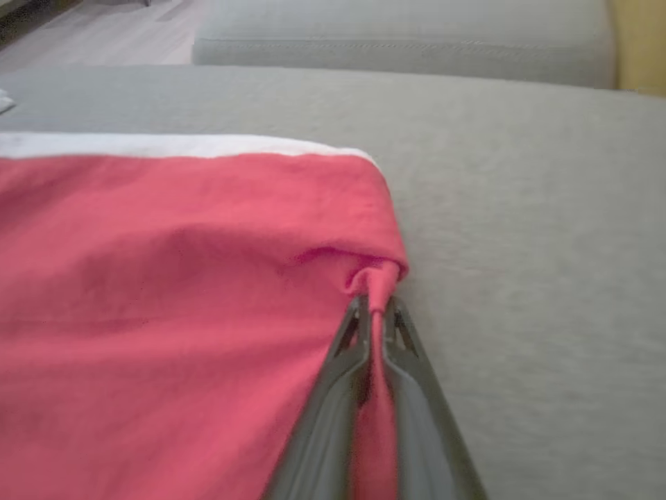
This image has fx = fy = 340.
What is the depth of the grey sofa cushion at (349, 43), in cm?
37.8
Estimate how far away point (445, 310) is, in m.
0.144
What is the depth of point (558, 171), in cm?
19.4
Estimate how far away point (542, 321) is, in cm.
14.1
